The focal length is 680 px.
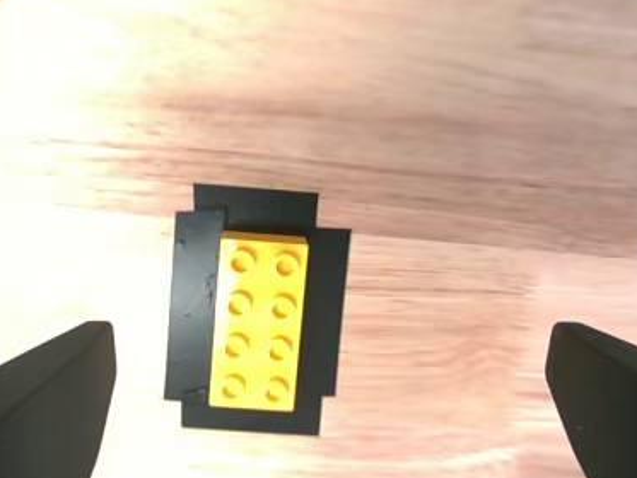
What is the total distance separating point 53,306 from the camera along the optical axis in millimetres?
266

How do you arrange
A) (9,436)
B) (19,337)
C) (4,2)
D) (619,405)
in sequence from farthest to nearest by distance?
(19,337) → (4,2) → (619,405) → (9,436)

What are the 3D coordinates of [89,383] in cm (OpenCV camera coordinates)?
(-3.2, 2.0, 9.3)

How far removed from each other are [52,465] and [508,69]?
23.6 centimetres

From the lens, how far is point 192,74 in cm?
25.7

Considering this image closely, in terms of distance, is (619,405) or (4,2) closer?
(619,405)

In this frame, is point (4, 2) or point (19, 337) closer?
point (4, 2)

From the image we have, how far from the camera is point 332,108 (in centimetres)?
26.4

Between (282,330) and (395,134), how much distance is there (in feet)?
0.291

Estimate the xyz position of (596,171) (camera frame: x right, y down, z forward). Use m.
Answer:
(0.113, -0.027, 0.279)

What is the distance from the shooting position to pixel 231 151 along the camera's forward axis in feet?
0.864

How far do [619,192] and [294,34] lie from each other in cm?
14.6

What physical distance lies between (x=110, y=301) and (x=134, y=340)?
0.74 inches

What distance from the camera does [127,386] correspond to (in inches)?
10.81

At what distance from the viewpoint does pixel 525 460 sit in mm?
296

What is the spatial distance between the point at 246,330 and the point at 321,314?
0.037 metres

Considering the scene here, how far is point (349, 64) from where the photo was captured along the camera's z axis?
26.2cm

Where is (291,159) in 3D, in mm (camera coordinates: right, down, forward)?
(-11, -31, 266)

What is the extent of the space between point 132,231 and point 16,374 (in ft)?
0.622

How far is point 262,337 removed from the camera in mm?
254

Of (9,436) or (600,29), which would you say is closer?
(9,436)

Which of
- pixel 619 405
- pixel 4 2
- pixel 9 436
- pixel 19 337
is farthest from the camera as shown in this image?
pixel 19 337

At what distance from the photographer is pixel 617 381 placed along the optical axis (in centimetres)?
9.1
